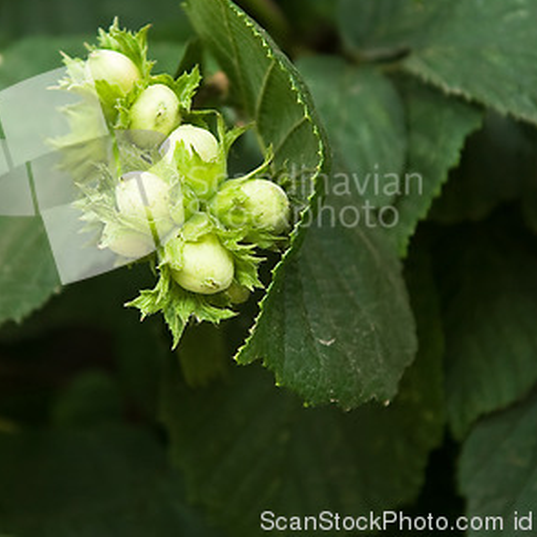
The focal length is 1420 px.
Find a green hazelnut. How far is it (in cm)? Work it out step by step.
Pixel: (154, 115)
Edge pixels: (141, 145), (167, 86)
Size in pixels = √((167 - 141)² + (145 - 86)²) = 64 px
Actual size ≈ 1.6 cm
Depth = focal length · actual size / size in pixels = 1420 · 1.6 / 64 = 35.5 cm
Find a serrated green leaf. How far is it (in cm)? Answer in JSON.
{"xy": [311, 284], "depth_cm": 37.3}
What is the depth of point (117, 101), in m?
0.366
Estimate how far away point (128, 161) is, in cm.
36.9
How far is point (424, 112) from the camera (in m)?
0.445
